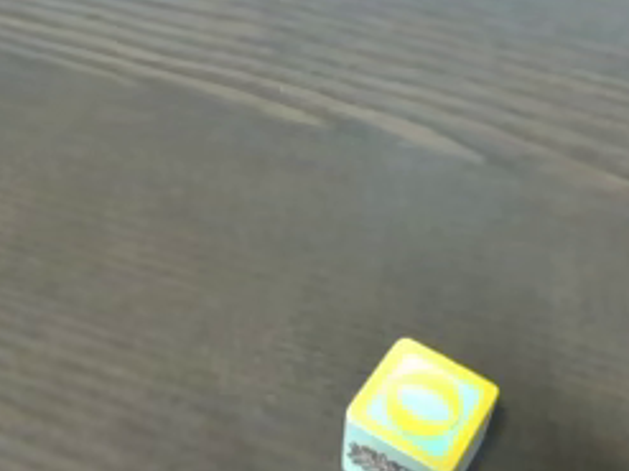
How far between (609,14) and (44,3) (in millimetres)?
251

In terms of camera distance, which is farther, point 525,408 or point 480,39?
point 480,39

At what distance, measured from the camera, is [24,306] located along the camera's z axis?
0.262m

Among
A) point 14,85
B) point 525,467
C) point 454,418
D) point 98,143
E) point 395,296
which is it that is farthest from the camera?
point 14,85

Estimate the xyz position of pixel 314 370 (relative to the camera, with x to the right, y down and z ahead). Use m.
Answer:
(0.000, 0.041, 0.247)

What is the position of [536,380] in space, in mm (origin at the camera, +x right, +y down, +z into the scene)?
(67, 44, 245)

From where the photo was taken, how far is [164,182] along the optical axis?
299 millimetres

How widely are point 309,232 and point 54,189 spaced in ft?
0.298

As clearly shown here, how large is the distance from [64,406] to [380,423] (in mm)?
95

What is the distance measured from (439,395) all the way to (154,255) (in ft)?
0.376

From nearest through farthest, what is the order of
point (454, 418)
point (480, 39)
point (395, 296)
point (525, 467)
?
1. point (454, 418)
2. point (525, 467)
3. point (395, 296)
4. point (480, 39)

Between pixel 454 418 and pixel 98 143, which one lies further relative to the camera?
pixel 98 143

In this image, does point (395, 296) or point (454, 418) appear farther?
point (395, 296)

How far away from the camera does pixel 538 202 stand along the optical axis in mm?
295

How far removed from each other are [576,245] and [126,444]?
162mm

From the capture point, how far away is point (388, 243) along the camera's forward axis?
0.281 m

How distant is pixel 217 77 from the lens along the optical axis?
339mm

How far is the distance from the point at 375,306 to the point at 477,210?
58mm

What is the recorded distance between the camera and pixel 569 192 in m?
0.299

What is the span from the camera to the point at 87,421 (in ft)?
0.771

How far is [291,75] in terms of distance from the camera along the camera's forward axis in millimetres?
340

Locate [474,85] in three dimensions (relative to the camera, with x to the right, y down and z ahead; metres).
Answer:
(0.066, -0.061, 0.339)

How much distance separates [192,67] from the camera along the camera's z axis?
343mm
